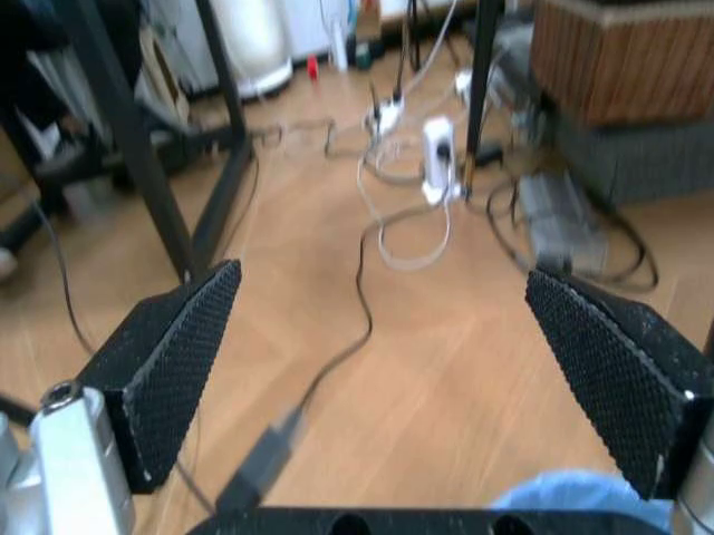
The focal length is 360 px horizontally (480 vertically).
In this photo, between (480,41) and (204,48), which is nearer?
(480,41)

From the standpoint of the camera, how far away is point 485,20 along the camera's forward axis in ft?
2.669

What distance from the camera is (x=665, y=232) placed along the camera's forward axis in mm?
807

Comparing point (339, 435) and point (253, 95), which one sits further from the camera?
point (253, 95)

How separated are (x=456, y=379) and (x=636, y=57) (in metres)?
0.672

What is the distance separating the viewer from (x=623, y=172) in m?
0.857

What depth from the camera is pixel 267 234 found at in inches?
45.23

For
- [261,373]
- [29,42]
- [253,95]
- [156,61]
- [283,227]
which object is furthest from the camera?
[253,95]

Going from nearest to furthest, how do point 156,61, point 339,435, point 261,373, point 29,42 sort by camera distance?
point 339,435
point 261,373
point 29,42
point 156,61

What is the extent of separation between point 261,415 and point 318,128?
118.1 cm

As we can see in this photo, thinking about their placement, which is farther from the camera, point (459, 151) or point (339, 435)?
point (459, 151)

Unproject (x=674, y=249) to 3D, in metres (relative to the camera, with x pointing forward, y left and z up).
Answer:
(0.770, -0.674, 0.029)

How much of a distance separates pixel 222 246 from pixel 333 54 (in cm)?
145.7

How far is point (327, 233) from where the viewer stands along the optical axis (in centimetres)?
107.8

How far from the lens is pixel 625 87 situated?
829mm

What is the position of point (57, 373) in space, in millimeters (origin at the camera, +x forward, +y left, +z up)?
(907, 758, -202)

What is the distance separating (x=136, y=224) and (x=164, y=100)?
563 millimetres

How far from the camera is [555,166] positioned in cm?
106.3

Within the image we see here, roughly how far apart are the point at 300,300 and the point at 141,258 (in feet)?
2.199

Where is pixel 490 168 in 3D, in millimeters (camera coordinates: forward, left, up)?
(1131, -416, 231)

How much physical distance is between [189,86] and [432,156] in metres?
2.088

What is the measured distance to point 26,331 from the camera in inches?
41.83

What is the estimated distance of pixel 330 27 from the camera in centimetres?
230.8
